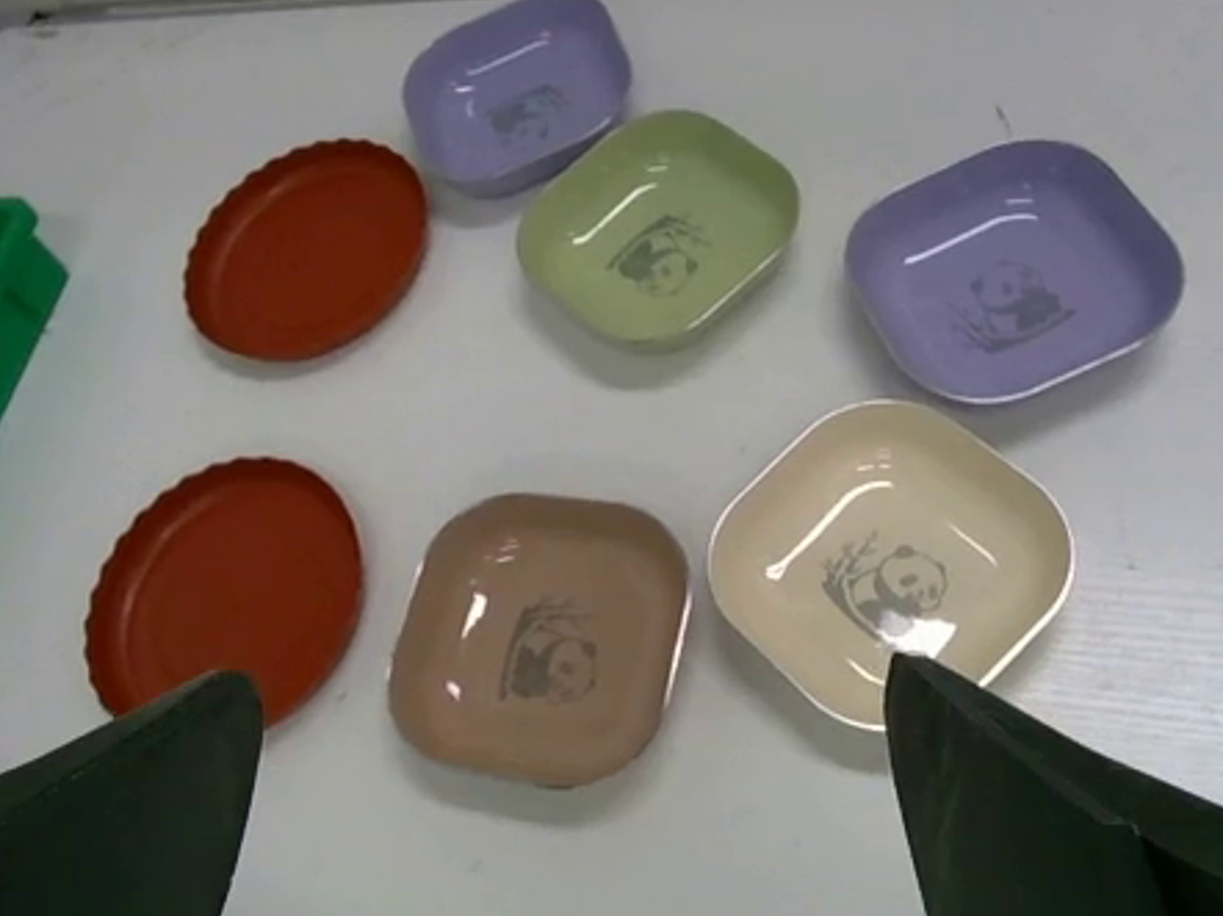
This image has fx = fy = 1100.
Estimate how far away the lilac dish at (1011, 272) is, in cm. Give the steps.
Real span ≈ 14.0 cm
Edges: (879, 331), (1144, 211)
Span in the image = √((1144 − 879)² + (331 − 211)²) = 291 px
Depth = focal length × real span ÷ span in the image = 1100 × 14.0 ÷ 291 = 52.9 cm
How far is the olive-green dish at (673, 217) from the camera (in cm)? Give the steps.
Real span ≈ 13.8 cm
Edges: (573, 314), (746, 142)
Span in the image = √((746 − 573)² + (314 − 142)²) = 244 px
Depth = focal length × real span ÷ span in the image = 1100 × 13.8 ÷ 244 = 62.2 cm
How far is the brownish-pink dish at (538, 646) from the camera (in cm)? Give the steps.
Real span ≈ 14.1 cm
Edges: (510, 775), (569, 499)
Span in the image = √((569 − 510)² + (775 − 499)²) = 282 px
Depth = focal length × real span ÷ span in the image = 1100 × 14.1 ÷ 282 = 55.0 cm
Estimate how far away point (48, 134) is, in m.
0.850
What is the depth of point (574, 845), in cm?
50.9
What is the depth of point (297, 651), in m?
0.588
